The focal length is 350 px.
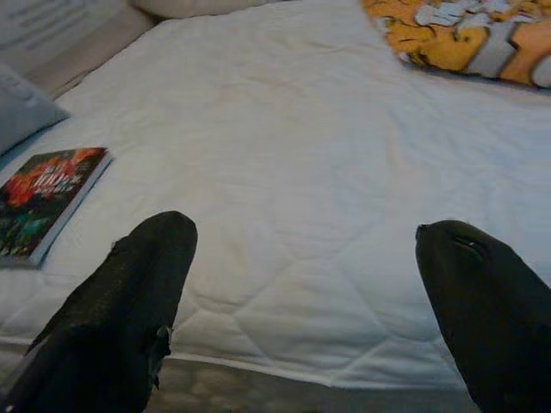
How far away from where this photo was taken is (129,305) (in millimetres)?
62

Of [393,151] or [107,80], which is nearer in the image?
[393,151]

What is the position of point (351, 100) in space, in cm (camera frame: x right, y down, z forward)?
(11.8, -17.5, 56.2)

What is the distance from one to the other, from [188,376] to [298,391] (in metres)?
0.121

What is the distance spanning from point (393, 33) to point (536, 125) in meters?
0.396

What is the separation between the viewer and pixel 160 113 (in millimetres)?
646

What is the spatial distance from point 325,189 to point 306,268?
0.349 ft

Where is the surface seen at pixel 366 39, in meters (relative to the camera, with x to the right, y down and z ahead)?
(0.187, -0.363, 0.742)

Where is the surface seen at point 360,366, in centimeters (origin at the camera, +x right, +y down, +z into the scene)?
(8.0, 15.3, 34.3)

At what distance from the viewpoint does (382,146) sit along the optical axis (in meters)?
0.461

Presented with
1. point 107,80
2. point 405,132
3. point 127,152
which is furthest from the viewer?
point 107,80

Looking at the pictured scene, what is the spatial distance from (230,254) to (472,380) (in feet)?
1.066

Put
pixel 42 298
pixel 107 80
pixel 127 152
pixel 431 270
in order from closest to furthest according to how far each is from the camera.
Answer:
pixel 431 270 < pixel 42 298 < pixel 127 152 < pixel 107 80

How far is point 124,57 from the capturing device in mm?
951

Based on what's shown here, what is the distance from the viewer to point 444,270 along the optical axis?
85mm

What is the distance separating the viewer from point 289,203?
417 mm

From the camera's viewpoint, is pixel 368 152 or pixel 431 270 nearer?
pixel 431 270

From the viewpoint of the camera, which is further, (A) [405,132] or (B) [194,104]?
(B) [194,104]

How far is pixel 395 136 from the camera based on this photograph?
472mm

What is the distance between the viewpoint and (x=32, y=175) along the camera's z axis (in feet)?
1.720

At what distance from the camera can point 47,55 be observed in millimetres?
832

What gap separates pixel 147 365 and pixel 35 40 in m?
1.012
